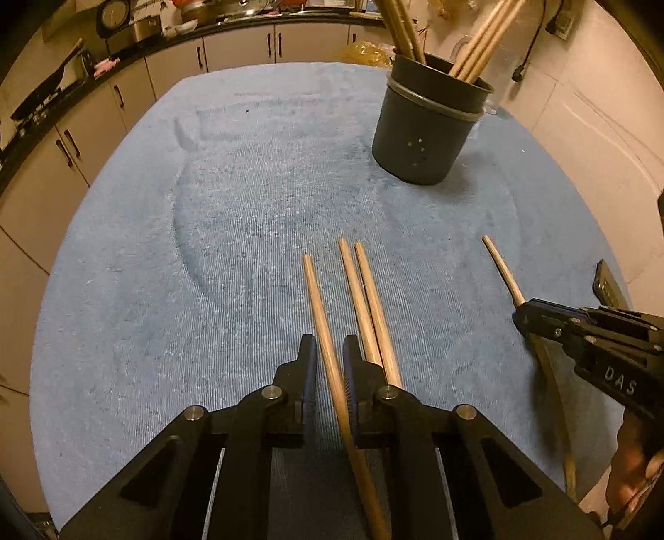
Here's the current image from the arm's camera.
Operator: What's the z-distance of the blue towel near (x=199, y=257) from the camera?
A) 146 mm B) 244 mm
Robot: A)
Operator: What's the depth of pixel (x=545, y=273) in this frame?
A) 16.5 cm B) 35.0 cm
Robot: A)
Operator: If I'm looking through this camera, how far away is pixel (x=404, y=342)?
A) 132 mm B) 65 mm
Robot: A)
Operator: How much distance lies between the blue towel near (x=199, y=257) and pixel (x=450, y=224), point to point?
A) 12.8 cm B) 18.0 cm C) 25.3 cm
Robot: B)
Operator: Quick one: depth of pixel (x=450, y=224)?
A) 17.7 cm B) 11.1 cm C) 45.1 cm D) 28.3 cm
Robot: A)
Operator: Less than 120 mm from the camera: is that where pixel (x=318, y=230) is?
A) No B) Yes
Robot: A)
